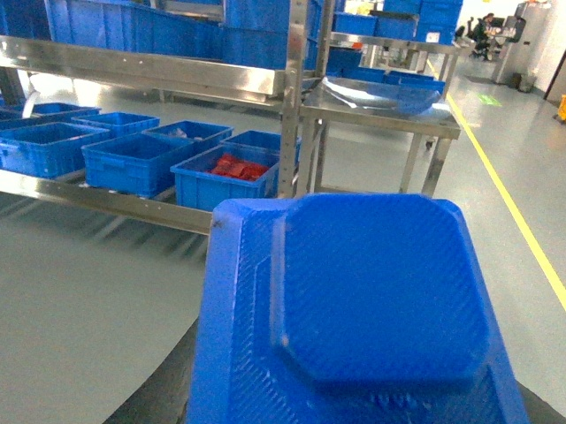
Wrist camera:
Looking at the point at (163, 156) and the point at (291, 119), what sits nearer the lens is the point at (291, 119).
Between the point at (52, 40) and the point at (113, 146), the lens is nearest to the point at (52, 40).
The point at (303, 334) lies at roughly 0.06 meters from the camera.
The vector from the point at (201, 146) to the point at (163, 156) has a length of 0.34 meters.
